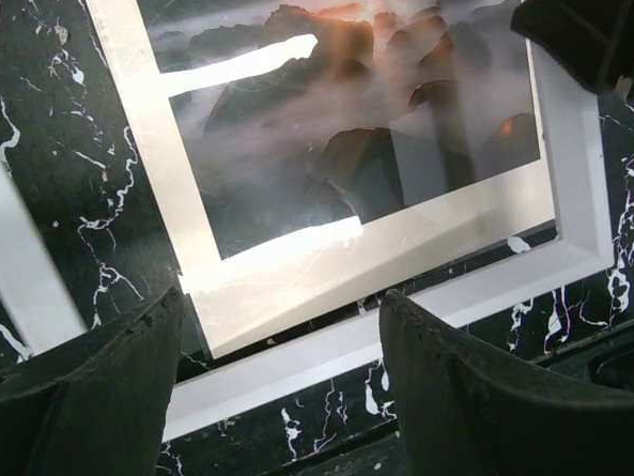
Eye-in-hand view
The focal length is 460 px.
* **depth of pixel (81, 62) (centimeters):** 24
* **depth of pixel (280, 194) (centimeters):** 29
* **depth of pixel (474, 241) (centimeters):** 36
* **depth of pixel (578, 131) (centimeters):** 36
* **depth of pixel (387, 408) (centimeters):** 36
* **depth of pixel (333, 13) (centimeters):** 28
